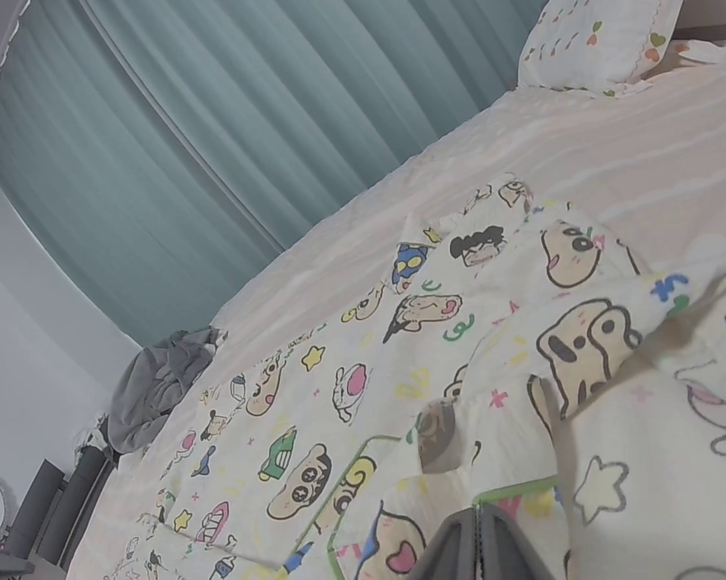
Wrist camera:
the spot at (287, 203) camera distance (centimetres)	172
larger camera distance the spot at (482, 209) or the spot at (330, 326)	spot at (330, 326)
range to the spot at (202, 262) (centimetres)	200
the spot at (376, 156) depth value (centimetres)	151
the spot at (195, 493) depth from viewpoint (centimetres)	29
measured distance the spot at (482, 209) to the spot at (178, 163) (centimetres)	187
